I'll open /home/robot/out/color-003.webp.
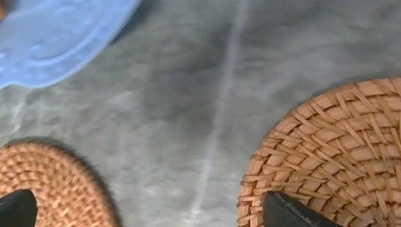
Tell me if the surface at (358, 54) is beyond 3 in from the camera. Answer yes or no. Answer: yes
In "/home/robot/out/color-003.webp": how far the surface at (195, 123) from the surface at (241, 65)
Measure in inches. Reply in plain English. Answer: Estimated: 1 in.
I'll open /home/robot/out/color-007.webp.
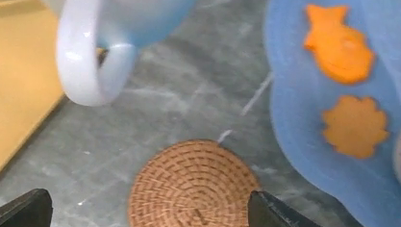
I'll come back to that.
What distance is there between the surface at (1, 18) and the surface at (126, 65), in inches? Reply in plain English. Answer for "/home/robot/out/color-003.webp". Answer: Close to 3 in.
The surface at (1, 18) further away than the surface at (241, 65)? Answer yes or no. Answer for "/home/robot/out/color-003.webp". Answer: yes
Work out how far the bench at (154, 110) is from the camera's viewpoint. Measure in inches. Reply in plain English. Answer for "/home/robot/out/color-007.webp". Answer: Roughly 12 in from the viewpoint.
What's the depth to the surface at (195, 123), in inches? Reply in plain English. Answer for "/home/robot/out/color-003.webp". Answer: Roughly 7 in.
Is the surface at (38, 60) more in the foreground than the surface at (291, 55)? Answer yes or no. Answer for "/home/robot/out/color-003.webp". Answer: no
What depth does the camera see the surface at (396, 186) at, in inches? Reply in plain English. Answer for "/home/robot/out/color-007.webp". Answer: I'd estimate 12 in.
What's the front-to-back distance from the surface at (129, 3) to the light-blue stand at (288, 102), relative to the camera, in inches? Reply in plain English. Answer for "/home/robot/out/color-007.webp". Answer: Looks like 5 in.
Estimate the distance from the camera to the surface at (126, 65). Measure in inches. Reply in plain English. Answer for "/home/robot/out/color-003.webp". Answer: Maybe 7 in.
